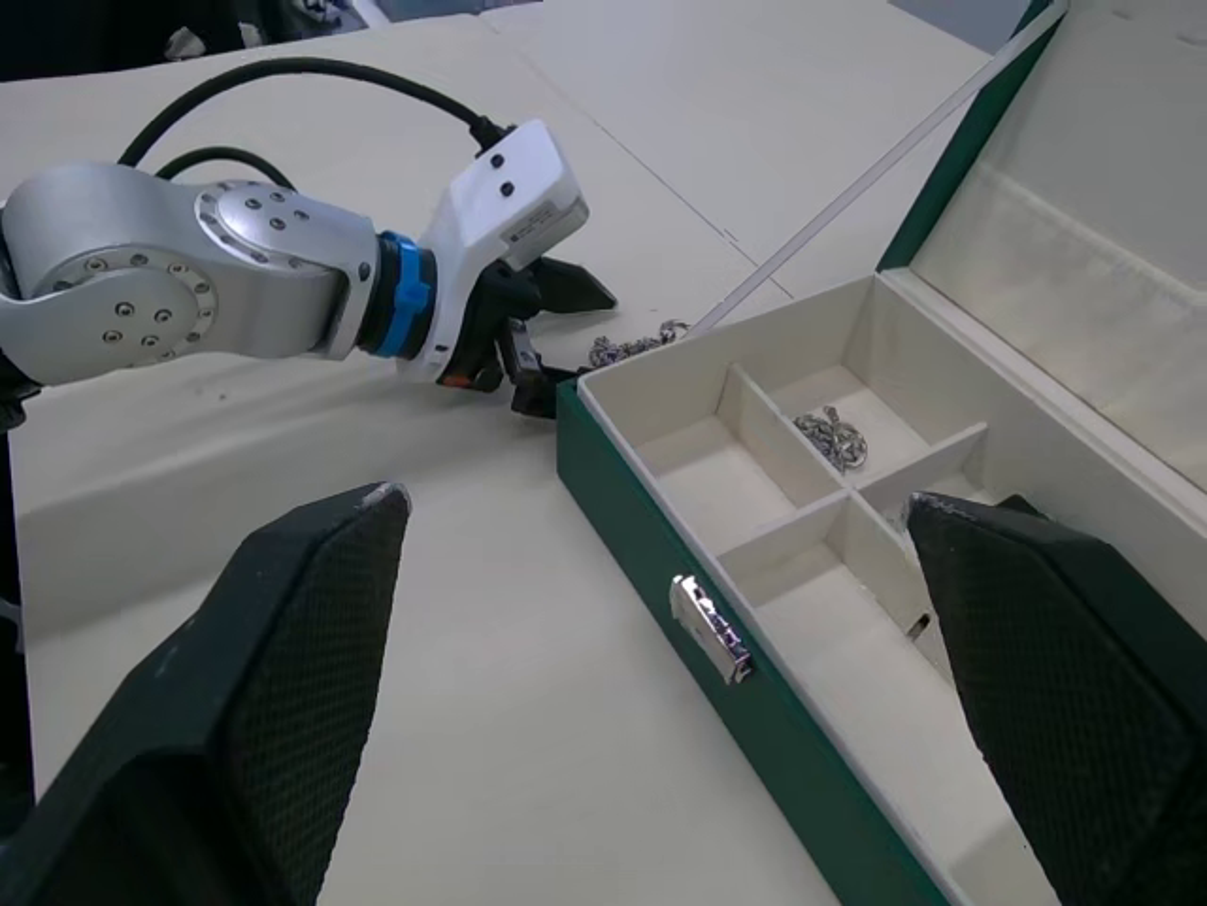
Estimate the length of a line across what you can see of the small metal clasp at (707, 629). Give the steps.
True size ≈ 3.7 cm
Endpoints: (671, 579), (743, 679)
Size in pixels = √((743 - 671)² + (679 - 579)²) = 123 px
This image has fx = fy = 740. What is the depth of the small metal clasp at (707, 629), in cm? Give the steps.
Distance from the camera = focal length · true size / size in pixels = 740 · 3.7 / 123 = 22.3 cm
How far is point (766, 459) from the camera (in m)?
0.329
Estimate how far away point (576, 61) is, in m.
0.617
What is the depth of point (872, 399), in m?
0.366
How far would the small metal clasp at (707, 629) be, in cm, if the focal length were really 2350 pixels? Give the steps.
Distance from the camera = focal length · true size / size in pixels = 2350 · 3.7 / 123 = 70.7 cm
